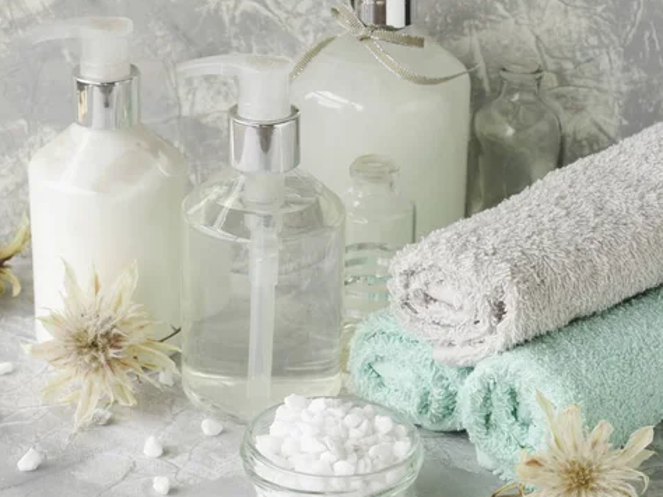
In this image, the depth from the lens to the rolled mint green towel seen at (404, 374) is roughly 0.96 m.
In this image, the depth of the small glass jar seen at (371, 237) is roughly 1.05 m.
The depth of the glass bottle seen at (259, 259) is 0.97 m.
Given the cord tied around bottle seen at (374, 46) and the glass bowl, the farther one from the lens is the cord tied around bottle.
